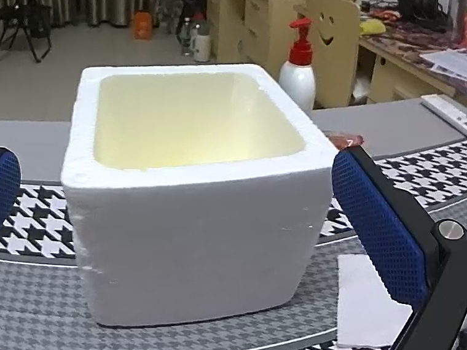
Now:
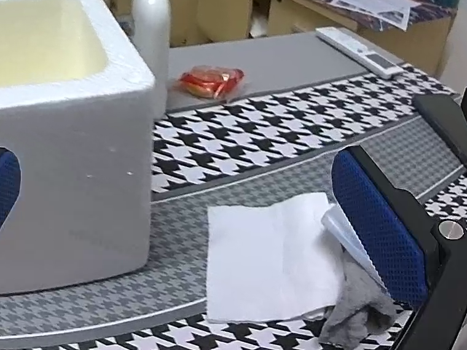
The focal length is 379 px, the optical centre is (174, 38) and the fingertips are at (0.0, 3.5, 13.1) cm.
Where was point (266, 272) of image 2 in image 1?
[385, 309]
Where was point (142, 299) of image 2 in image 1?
[286, 329]
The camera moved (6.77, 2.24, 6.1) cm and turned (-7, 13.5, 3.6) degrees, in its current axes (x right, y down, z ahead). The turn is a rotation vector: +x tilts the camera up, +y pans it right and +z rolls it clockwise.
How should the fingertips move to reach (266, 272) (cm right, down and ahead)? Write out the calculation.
In image 1: (385, 309)
Lens distortion: too large to triangulate
Depth by eye ≈ 23.7 cm
Right of the camera ≈ 6.9 cm
Down from the camera ≈ 17.4 cm
From the fingertips = (right, down, depth) - fingertips = (6.9, 17.4, 23.7) - (0.0, 3.5, 13.1) = (6.9, 13.9, 10.6) cm
Is that point where the fingertips would close? no
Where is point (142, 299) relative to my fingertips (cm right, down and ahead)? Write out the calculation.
In image 1: (286, 329)
Lens distortion: too large to triangulate
Depth by eye ≈ 21.7 cm
Right of the camera ≈ -2.2 cm
Down from the camera ≈ 18.1 cm
From the fingertips = (right, down, depth) - fingertips = (-2.2, 18.1, 21.7) - (0.0, 3.5, 13.1) = (-2.2, 14.6, 8.6) cm
Is that point where the fingertips would close? no
